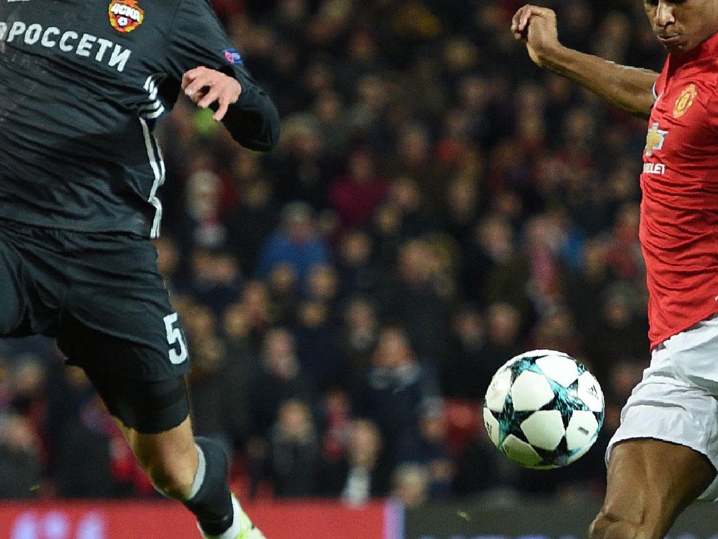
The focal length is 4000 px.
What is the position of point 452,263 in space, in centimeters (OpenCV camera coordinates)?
(77, -5, 3265)

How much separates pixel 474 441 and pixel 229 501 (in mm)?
16785

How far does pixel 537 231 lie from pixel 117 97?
769 inches

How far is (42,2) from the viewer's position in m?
13.2

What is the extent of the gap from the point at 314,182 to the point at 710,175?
2115cm

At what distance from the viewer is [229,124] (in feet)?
42.2

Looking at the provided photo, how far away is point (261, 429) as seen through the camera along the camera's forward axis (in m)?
30.5

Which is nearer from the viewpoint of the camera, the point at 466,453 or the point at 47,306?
the point at 47,306

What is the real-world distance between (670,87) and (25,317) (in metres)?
2.22

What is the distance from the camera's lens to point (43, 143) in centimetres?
1286

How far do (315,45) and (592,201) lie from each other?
9.41ft

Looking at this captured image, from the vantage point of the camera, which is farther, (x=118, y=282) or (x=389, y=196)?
(x=389, y=196)

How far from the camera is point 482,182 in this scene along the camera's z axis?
3465cm

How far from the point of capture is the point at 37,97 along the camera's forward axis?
1295cm

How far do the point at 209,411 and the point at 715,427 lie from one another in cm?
1824

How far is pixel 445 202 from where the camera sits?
109ft

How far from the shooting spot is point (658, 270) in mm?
12217

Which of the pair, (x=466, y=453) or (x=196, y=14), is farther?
(x=466, y=453)

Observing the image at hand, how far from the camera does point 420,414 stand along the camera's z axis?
30.7 m

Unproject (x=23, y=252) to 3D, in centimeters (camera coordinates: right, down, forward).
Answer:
(-107, -5, 1274)

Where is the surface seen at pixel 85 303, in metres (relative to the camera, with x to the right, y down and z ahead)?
(-0.89, 0.11, 12.99)
